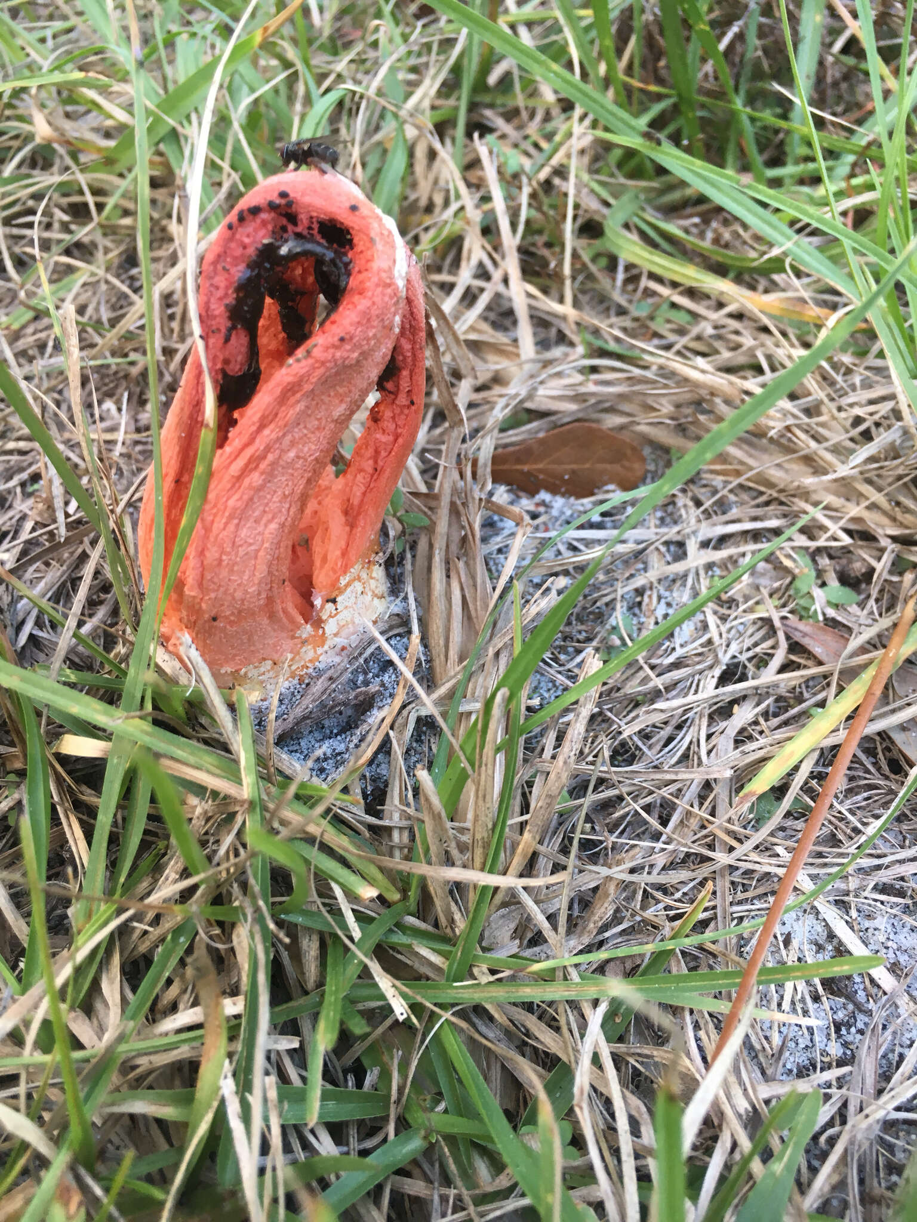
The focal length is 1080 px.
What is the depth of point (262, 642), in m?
0.207
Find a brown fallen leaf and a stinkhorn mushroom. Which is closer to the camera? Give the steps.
Brown fallen leaf: pixel (570, 461), depth ≈ 27.9 cm
Stinkhorn mushroom: pixel (292, 424), depth ≈ 18.6 cm
Compare the depths: 18.6 < 27.9
Closer to the camera: stinkhorn mushroom
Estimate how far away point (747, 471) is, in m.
0.280
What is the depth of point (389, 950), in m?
0.194
